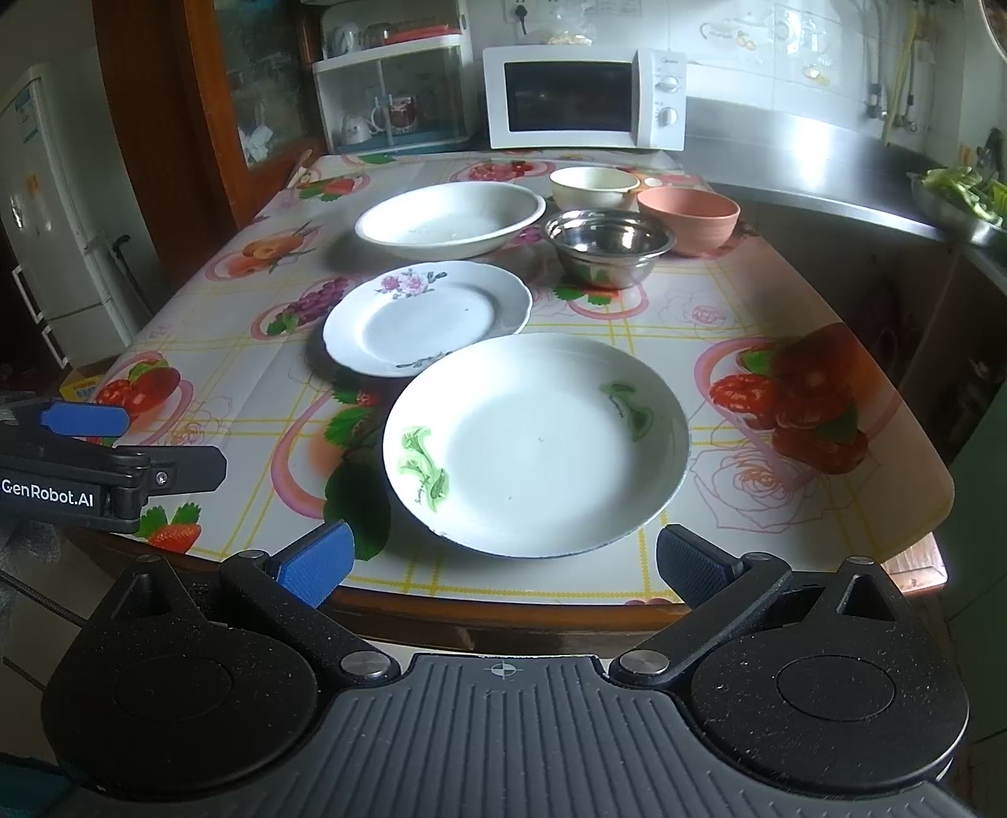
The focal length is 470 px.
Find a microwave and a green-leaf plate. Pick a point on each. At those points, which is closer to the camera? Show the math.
Microwave: pixel (581, 98), depth ≈ 83.5 cm
Green-leaf plate: pixel (535, 446), depth ≈ 29.2 cm
Compare the depths: 29.2 < 83.5
Closer: green-leaf plate
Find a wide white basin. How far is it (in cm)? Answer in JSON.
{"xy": [449, 216], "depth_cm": 59.5}
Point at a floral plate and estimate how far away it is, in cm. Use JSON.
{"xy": [428, 314], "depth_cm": 40.9}
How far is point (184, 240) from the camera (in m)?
0.792
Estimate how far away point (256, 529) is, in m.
0.263
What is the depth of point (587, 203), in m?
0.519
